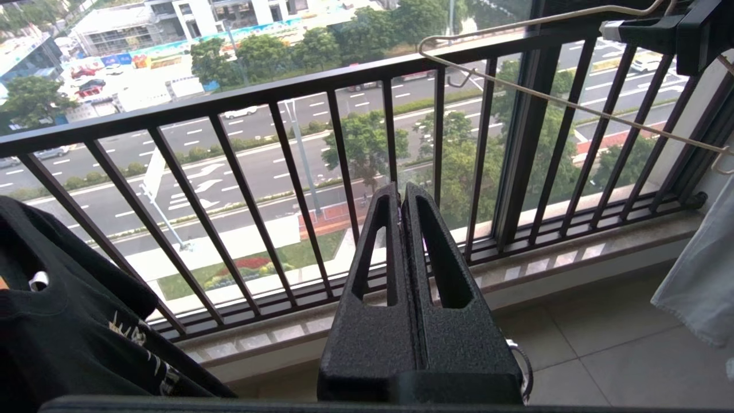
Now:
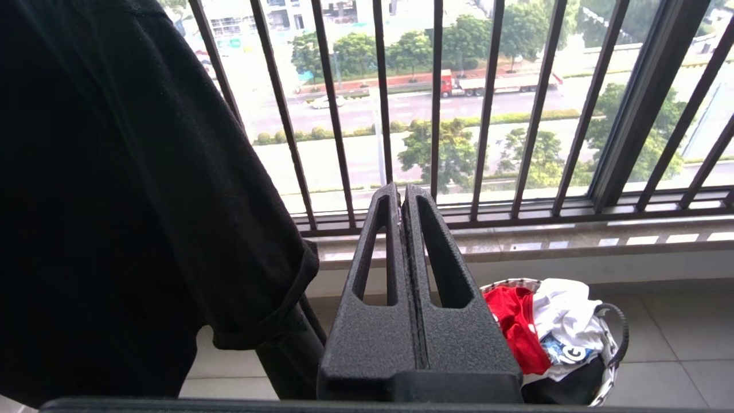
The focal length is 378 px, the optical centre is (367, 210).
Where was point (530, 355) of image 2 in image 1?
hidden
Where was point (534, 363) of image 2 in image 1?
out of view
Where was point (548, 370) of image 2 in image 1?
out of view
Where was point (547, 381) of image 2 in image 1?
out of view
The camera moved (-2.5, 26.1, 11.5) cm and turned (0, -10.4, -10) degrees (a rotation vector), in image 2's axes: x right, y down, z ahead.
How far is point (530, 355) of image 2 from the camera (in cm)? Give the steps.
Match in image 1: hidden, so can't triangulate
Depth by eye ~ 79.5 cm
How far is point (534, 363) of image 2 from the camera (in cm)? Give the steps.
Match in image 1: out of view, so can't triangulate
Depth by eye ~ 78.6 cm
